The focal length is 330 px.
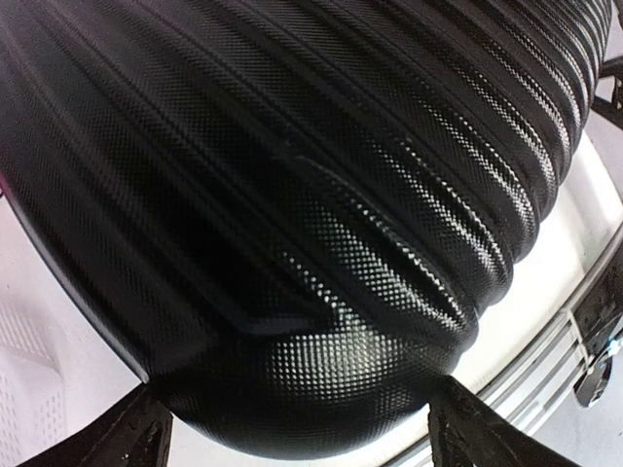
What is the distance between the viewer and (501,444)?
54 millimetres

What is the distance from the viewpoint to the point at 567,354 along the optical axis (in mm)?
281

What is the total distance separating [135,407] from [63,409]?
273mm

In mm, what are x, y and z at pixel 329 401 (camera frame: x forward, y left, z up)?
(72, -6, -41)

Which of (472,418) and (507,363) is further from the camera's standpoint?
(507,363)

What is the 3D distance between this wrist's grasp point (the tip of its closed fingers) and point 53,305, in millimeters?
286

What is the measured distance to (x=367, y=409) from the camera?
0.242ft

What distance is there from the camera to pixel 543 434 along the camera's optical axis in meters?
0.260

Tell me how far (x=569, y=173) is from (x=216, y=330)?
0.477 meters

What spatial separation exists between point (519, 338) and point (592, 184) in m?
0.261

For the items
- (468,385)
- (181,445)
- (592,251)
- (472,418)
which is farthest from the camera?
(592,251)

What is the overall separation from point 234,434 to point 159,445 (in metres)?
0.028

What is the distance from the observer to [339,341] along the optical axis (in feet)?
0.237

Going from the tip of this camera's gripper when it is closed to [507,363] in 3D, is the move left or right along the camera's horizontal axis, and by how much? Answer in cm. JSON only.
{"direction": "right", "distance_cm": 21.4}

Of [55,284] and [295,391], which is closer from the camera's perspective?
[295,391]

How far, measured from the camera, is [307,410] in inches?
2.84

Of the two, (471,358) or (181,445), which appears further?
(471,358)

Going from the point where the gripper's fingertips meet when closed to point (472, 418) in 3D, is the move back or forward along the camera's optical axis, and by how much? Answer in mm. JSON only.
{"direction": "back", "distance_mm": 26}

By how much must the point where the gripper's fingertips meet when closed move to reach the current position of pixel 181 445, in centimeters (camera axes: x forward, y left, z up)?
(14.5, 10.7, -13.9)

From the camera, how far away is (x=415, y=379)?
0.076 metres

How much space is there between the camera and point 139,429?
0.072m

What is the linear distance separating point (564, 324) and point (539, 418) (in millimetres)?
111

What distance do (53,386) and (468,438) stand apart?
34.0 centimetres

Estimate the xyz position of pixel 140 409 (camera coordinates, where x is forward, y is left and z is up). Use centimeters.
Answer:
(7.4, 4.4, -4.9)

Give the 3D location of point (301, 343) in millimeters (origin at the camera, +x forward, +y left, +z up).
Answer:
(72, 0, -26)

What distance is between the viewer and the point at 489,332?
0.947 ft

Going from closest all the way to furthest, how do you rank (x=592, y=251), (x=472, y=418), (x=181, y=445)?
1. (x=472, y=418)
2. (x=181, y=445)
3. (x=592, y=251)
